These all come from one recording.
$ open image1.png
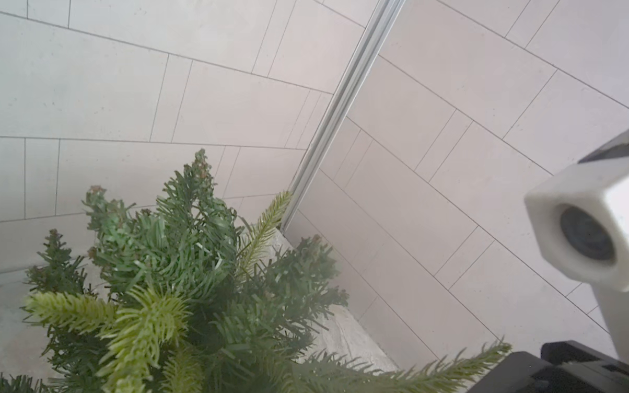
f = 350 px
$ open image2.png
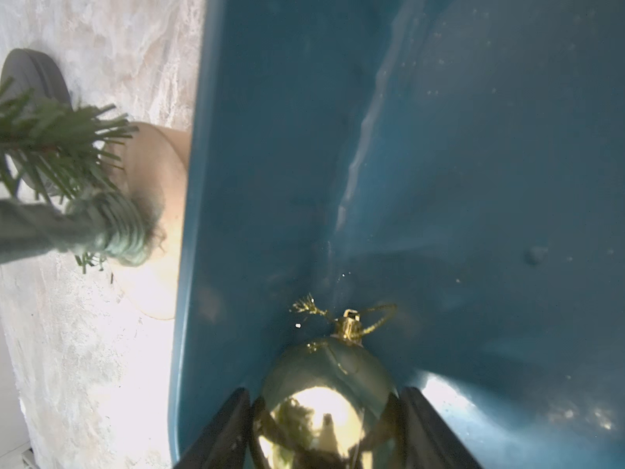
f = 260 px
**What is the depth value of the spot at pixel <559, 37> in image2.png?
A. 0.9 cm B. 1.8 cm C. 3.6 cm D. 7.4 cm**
D

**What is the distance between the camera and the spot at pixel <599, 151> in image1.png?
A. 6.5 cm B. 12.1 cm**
B

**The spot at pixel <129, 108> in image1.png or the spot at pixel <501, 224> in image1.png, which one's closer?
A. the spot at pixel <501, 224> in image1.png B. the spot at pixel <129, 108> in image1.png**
B

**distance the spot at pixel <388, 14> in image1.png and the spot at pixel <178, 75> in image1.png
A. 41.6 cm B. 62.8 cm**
A

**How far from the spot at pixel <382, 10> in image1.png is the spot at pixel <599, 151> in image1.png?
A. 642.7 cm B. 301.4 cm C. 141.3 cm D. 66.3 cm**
D

